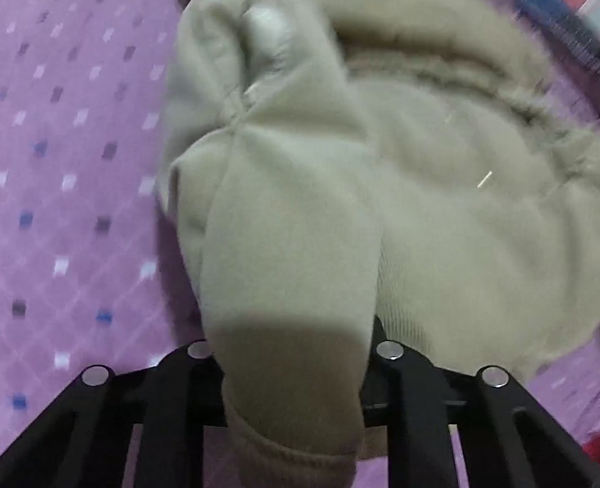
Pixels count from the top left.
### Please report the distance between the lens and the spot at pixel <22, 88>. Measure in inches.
It's about 6.6 in away.

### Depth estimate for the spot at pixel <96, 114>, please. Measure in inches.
The depth is 7.2 in.

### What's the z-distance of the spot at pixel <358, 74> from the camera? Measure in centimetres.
The camera is 22.7 cm from the spot at pixel <358, 74>.

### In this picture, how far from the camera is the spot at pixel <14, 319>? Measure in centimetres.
Approximately 12.5 cm.

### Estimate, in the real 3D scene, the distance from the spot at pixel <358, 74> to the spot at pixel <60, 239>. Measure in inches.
~8.7 in

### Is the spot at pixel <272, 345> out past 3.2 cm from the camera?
yes

